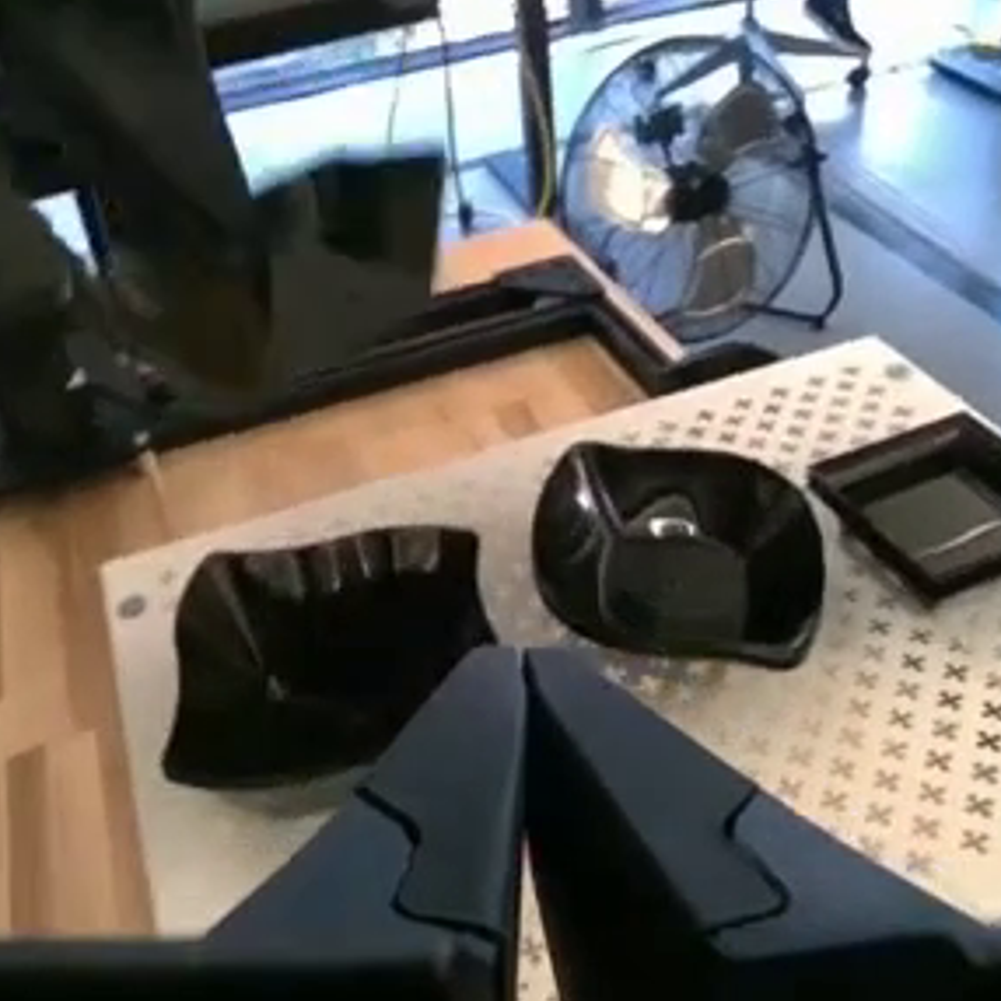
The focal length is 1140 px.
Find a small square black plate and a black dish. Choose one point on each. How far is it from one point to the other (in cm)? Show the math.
Small square black plate: at (950, 505), depth ≈ 36.4 cm
Black dish: at (677, 540), depth ≈ 35.0 cm
Gap in the image plane ≈ 9.2 cm
Depth gap = 36.4 - 35.0 = 1.4 cm
Total distance = √(gap in the image plane² + depth gap²) = √(9.2² + 1.4²) = 9.3 cm
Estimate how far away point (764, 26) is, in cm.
327.6
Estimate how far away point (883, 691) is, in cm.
32.0
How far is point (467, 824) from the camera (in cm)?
6.9
